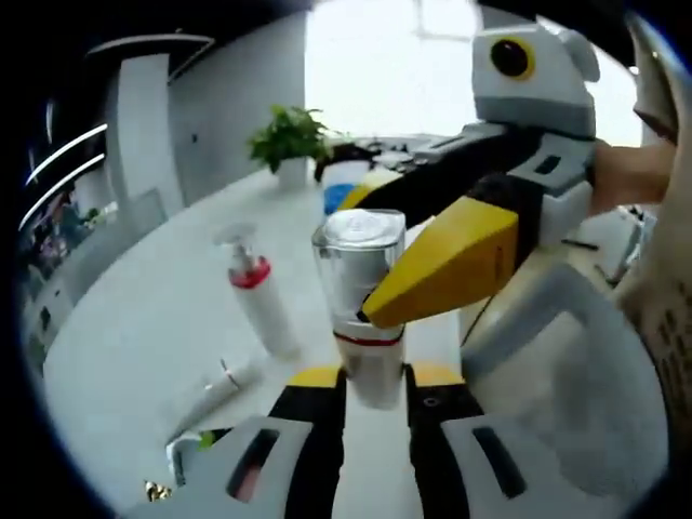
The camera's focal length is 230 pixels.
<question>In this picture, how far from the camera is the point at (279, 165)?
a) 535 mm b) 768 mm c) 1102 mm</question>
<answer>b</answer>
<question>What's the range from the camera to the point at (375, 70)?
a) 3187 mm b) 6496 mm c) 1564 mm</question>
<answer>c</answer>
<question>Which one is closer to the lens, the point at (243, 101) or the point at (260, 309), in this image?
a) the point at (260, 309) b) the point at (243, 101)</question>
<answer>a</answer>
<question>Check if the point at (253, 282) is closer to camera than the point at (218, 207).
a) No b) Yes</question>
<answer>b</answer>
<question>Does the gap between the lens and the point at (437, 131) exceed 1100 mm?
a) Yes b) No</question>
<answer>a</answer>
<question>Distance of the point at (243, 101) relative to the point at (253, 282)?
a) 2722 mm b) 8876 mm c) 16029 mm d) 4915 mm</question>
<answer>a</answer>
